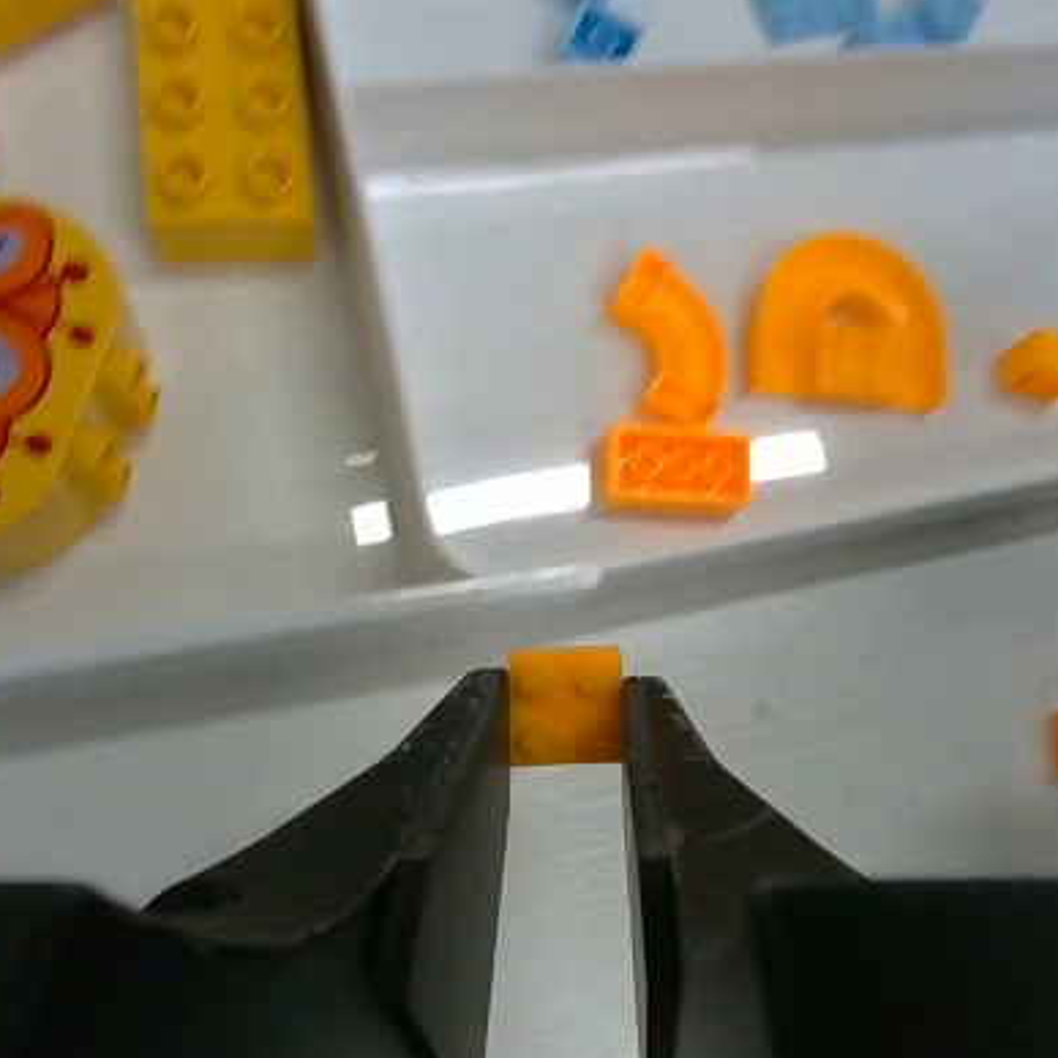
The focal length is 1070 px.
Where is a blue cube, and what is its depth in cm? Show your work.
Pixel: (603, 36)
Endpoints: (572, 32), (638, 39)
Size in pixels = √((638 − 572)² + (39 − 32)²) = 66 px
Real size ≈ 1.5 cm
Depth = focal length × real size ÷ size in pixels = 1070 × 1.5 ÷ 66 = 24.3 cm
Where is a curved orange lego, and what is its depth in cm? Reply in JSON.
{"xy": [846, 320], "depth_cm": 25.4}
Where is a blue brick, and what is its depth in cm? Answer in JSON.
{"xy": [822, 1], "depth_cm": 26.7}
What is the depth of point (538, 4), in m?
0.250
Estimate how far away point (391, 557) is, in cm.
22.4
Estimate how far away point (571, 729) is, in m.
0.149
